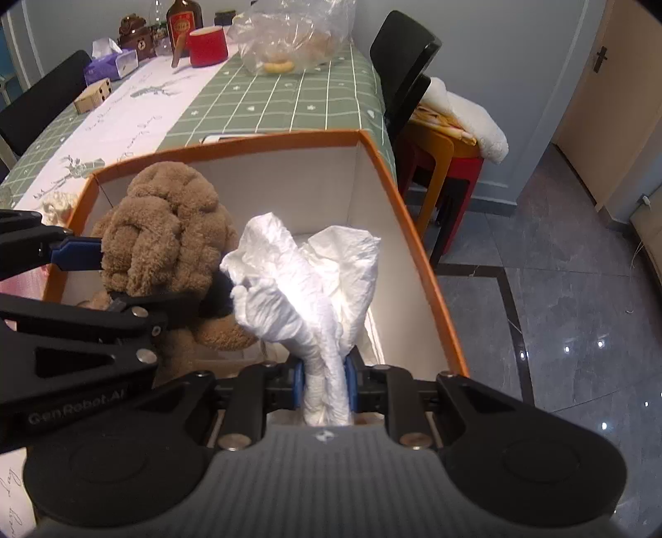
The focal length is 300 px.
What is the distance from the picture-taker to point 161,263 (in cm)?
12.4

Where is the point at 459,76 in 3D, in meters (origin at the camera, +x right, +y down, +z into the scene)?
(0.463, -0.703, 0.840)

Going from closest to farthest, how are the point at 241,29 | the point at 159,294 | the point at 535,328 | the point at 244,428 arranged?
the point at 244,428 < the point at 159,294 < the point at 241,29 < the point at 535,328

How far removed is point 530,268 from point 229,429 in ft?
5.085

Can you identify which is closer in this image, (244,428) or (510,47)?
(244,428)

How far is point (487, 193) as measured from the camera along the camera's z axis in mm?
1327

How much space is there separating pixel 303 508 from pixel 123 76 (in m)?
0.969

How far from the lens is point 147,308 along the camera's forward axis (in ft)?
0.378

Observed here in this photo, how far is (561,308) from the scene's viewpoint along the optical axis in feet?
3.762

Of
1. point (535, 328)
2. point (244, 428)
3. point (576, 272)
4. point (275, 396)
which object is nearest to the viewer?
point (244, 428)

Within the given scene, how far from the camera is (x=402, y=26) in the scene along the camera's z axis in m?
0.503

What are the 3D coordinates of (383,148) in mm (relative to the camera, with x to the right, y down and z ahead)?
(82, -187, 415)

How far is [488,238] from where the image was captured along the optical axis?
1.315 metres

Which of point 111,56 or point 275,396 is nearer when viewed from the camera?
point 275,396

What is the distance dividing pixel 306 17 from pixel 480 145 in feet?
1.863

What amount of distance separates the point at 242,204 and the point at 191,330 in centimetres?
13.2

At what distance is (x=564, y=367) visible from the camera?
0.993m

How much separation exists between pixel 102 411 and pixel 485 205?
5.290 feet

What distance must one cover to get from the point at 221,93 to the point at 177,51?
228mm

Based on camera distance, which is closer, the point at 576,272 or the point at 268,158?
the point at 268,158

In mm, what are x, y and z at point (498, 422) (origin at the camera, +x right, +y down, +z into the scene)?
(41, 34, 59)

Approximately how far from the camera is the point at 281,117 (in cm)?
41.8

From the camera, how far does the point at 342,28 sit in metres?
0.505
